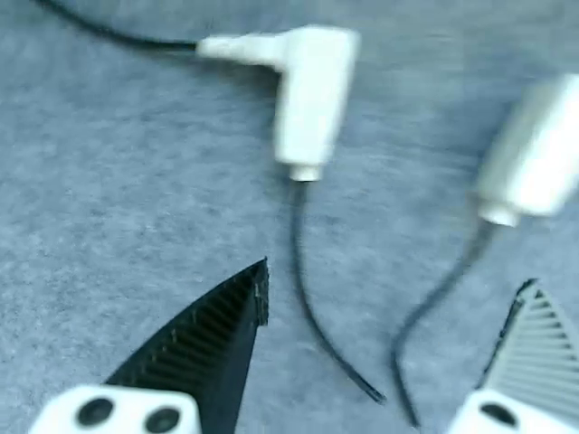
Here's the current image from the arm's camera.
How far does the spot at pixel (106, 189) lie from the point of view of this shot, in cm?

Its depth is about 19.9 cm.

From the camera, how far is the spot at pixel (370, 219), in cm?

Looks like 18.8 cm.

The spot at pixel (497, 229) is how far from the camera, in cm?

That's 18.2 cm.

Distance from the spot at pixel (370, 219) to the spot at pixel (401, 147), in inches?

Just about 1.4 in.

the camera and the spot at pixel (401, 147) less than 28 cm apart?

Yes.

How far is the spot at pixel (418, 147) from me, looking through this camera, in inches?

Close to 6.9 in.

